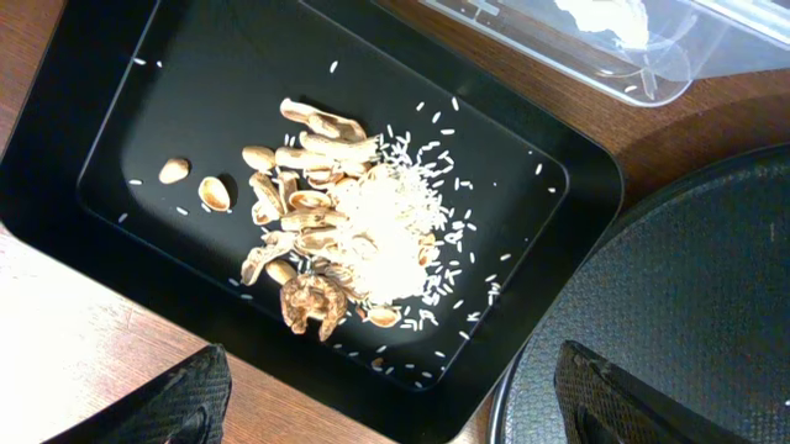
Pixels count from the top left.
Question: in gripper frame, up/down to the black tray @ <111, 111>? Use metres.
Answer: 0.029 m up.

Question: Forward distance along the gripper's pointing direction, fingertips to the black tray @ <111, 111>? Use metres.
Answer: 0.162 m.

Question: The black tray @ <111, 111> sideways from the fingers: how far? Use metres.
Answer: 0.163 m left.

